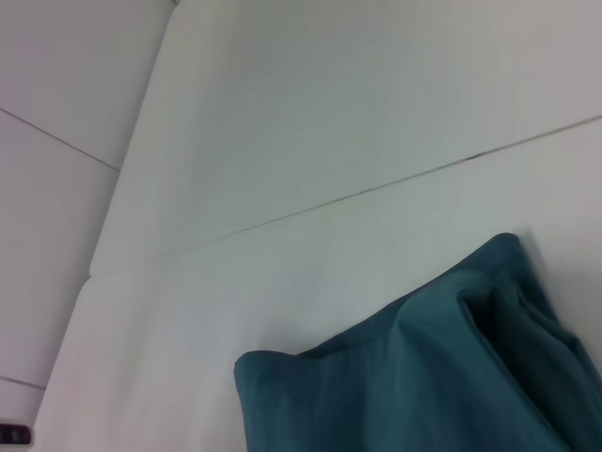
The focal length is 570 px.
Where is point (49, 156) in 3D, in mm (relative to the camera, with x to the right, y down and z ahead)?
(-414, -114, 925)

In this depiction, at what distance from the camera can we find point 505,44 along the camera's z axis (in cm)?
46.8

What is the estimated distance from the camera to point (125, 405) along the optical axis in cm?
67.1

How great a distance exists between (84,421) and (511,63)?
0.64 m

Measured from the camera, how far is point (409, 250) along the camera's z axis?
45.2cm

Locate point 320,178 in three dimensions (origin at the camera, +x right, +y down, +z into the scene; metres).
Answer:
(0.013, -0.050, 0.575)

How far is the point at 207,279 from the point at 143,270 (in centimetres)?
16.9

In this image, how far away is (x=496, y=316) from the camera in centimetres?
35.8

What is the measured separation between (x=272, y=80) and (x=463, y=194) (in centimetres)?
37.7

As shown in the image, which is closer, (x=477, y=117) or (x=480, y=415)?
(x=480, y=415)

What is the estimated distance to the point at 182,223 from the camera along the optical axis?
2.468 ft

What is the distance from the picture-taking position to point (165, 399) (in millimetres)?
615

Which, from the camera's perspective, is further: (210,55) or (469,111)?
(210,55)

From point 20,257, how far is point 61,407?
239mm

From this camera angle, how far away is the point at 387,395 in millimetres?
402

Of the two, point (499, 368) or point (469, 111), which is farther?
point (469, 111)

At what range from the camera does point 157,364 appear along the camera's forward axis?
2.150 ft
